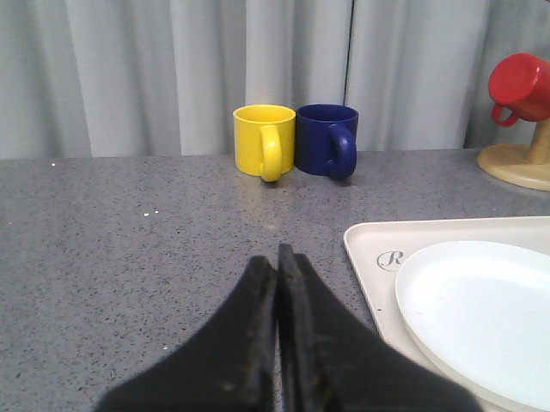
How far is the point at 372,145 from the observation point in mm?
698

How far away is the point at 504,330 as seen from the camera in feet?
1.109

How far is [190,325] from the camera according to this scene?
343 mm

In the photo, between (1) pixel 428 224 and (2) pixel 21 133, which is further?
(2) pixel 21 133

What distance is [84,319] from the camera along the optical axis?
350 mm

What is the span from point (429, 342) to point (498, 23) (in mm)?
509

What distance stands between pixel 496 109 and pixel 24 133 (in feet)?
2.258

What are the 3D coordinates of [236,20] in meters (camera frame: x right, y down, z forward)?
(-0.056, -0.241, 0.613)

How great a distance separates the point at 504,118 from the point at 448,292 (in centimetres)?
34.0

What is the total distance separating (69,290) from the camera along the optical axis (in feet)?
1.254

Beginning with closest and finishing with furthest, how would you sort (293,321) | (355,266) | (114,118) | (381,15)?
(293,321) < (355,266) < (381,15) < (114,118)

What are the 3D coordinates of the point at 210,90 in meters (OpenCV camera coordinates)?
(-0.100, -0.146, 0.640)

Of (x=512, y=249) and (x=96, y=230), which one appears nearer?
(x=512, y=249)

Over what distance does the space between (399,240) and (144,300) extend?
26.3cm

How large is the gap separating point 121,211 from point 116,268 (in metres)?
0.116

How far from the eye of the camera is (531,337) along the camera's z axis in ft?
1.085

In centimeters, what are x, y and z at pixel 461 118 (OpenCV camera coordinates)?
(29.4, -10.8, 67.3)

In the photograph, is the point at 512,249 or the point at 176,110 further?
the point at 176,110

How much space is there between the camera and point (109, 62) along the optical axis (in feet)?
1.999

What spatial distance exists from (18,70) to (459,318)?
65.1 centimetres

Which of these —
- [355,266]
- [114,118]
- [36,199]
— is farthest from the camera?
[114,118]

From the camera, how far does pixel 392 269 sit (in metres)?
0.409

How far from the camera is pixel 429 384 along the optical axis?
0.061 meters
